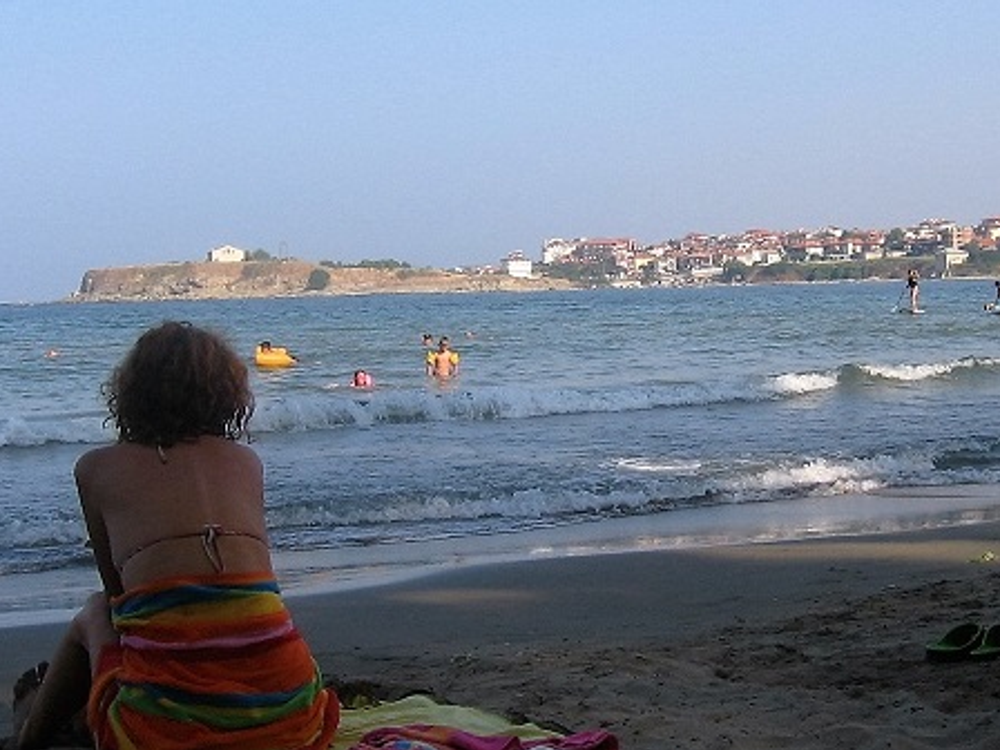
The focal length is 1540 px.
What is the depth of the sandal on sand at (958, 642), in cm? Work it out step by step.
Endpoints: (927, 660), (983, 627)
Physical size ~ 24.0 cm
Size in the image = sqrt((983 - 927)**2 + (660 - 627)**2) = 65 px
Distance from the camera = focal length * physical size / size in the image = 1540 * 24.0 / 65 = 568.6 cm
